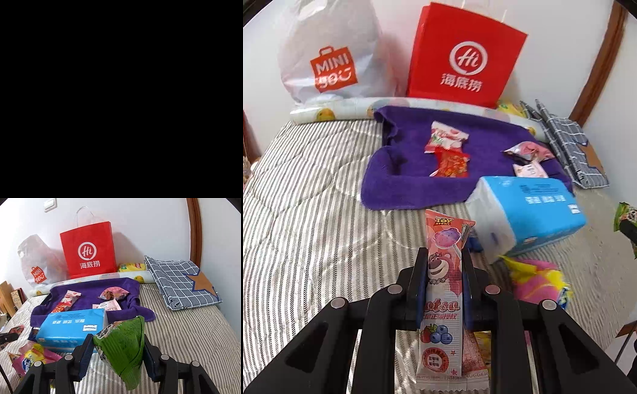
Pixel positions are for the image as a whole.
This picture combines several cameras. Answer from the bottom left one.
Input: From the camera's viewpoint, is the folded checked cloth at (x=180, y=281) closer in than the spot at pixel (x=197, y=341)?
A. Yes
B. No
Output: B. No
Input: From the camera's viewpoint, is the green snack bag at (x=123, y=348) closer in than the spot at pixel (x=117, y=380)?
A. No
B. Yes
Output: B. Yes
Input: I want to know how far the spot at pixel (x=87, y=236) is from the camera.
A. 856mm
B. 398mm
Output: B. 398mm
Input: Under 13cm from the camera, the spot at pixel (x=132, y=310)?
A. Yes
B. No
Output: B. No
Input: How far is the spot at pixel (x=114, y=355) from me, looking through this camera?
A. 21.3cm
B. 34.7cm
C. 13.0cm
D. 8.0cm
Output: D. 8.0cm
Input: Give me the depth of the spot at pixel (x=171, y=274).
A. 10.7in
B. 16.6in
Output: B. 16.6in
